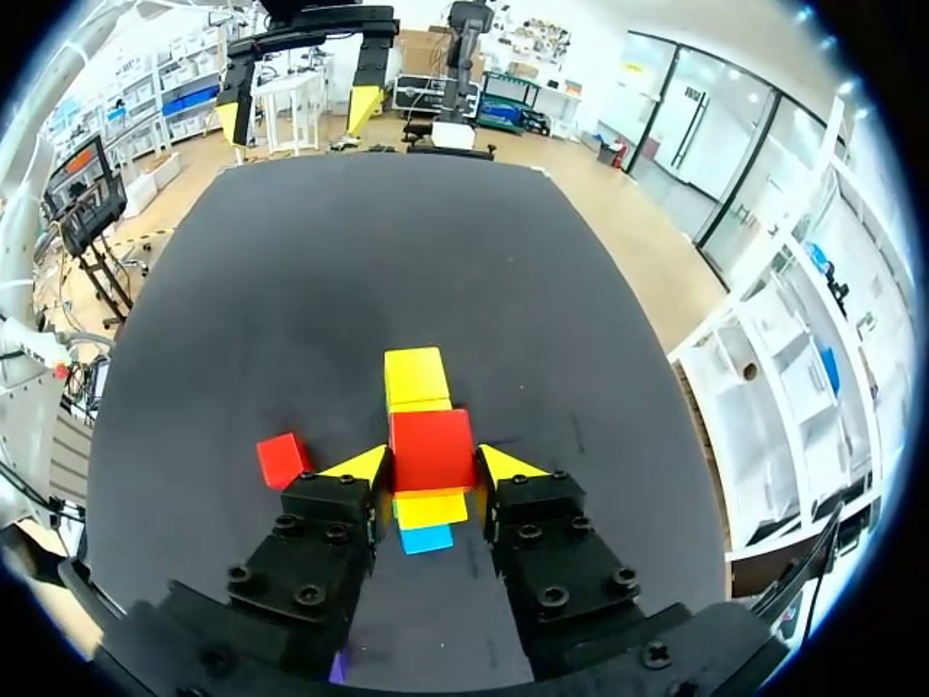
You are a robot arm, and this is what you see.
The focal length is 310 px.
Input: In the real world, how wide is the red cube @ (430, 442)? Report lengths in m.
Output: ~0.029 m.
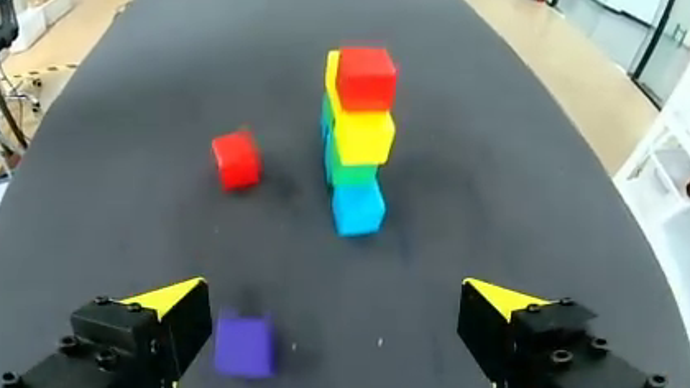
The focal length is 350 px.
Input: In the real world, how wide is the blue cube @ (357, 203)? Report lengths in m.
Output: ~0.035 m.
